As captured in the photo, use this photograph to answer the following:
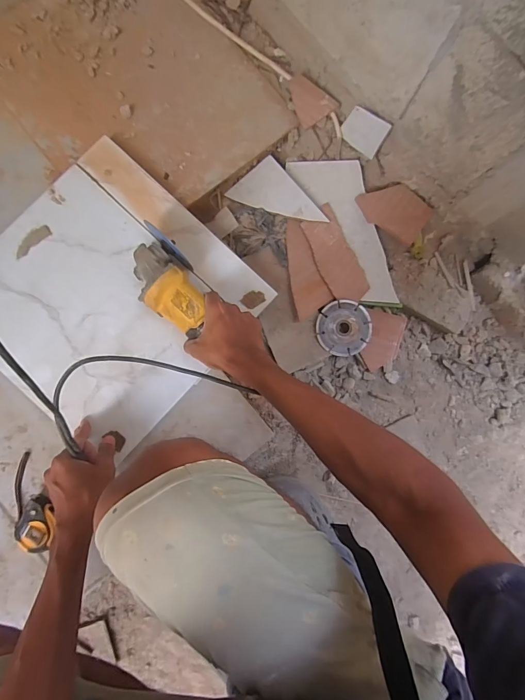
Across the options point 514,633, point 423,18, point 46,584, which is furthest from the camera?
point 423,18

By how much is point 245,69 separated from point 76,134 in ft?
1.10

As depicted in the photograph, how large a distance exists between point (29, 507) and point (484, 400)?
790 mm

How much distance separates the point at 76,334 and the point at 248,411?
312 millimetres

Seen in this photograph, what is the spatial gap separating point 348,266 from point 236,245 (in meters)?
0.21

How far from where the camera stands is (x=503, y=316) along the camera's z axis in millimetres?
649

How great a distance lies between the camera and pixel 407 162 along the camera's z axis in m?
0.64

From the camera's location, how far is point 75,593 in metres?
0.40

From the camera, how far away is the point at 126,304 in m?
0.60

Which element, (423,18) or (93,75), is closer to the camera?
(423,18)

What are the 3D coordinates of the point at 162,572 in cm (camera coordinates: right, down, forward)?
(-7.1, 15.9, 25.6)

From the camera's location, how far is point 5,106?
63.4 cm

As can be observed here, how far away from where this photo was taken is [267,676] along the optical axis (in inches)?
11.13

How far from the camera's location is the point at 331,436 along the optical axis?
388mm

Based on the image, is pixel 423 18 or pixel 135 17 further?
pixel 135 17

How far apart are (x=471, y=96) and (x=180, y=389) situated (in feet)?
1.94

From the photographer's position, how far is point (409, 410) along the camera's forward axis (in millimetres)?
657

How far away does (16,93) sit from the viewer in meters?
0.64

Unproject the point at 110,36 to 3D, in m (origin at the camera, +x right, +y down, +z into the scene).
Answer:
(-0.282, -0.582, 0.667)

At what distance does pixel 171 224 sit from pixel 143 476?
1.514 ft

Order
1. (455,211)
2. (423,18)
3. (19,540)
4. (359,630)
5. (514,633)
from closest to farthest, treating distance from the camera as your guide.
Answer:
(514,633) → (359,630) → (423,18) → (19,540) → (455,211)

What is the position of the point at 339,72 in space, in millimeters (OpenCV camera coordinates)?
(134, -486, 629)

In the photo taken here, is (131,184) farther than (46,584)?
Yes
